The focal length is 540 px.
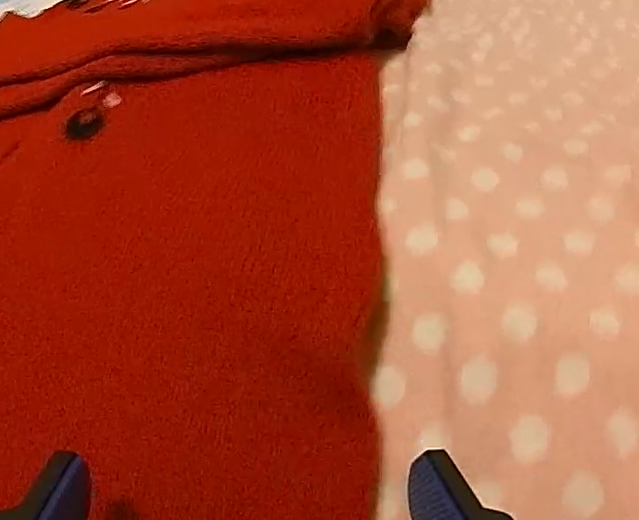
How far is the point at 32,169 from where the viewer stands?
0.745ft

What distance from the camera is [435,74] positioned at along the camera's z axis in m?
0.234

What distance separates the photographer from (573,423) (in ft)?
0.382

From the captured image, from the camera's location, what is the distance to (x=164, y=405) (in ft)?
0.440

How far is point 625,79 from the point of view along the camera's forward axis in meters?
0.227

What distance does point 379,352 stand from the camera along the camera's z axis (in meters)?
0.139

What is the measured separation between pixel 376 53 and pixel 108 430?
0.702ft

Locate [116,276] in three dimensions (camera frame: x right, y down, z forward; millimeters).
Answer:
(-66, 5, 169)

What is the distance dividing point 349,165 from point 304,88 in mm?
68

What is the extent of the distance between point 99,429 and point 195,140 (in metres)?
0.130

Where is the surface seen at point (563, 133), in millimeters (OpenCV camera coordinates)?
(96, -50, 193)

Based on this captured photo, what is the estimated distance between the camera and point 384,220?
0.550ft

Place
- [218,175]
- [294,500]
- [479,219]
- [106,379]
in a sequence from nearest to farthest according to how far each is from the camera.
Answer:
[294,500]
[106,379]
[479,219]
[218,175]

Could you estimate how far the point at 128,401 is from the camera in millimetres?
136

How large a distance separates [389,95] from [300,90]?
0.128ft

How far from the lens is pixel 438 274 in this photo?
0.497 feet

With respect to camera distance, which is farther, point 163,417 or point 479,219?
point 479,219

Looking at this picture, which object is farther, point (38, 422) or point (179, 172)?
point (179, 172)

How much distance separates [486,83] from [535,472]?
0.567 feet

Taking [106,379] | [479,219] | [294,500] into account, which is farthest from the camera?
[479,219]

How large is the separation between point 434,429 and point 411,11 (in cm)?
24.2

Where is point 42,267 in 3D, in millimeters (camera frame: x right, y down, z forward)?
(-100, 1, 178)

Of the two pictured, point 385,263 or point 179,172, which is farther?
point 179,172
